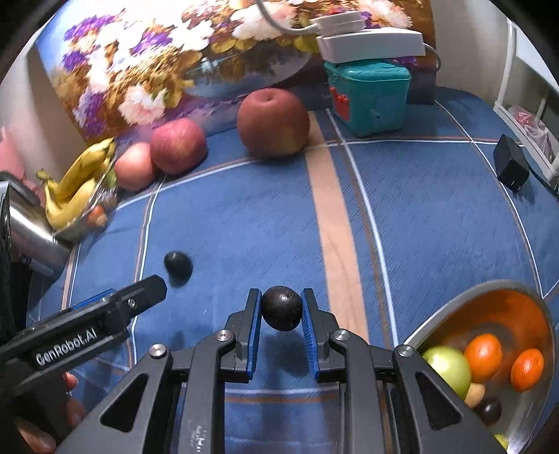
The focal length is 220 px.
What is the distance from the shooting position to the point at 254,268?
17.0cm

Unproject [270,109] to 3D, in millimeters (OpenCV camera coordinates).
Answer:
(-7, -120, 171)

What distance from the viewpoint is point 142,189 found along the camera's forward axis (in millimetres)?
261

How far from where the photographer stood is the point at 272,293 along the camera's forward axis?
0.113 meters

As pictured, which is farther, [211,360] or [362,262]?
[362,262]

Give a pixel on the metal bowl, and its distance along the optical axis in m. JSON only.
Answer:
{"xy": [451, 307], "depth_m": 0.094}

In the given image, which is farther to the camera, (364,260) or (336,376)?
(364,260)

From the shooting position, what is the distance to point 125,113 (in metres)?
0.219

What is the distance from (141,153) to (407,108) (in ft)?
1.233

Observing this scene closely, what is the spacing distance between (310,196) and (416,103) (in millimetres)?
248

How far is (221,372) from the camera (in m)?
0.064

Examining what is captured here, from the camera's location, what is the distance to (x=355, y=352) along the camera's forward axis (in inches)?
2.62

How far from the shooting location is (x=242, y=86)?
0.222 meters

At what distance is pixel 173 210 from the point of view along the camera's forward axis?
0.222 m

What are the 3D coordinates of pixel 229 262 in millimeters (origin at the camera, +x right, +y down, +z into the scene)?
(-42, 19, 178)

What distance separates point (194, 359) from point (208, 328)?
0.335 ft

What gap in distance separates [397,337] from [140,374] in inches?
5.97

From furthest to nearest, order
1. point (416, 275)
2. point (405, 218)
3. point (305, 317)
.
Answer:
point (405, 218) > point (416, 275) > point (305, 317)
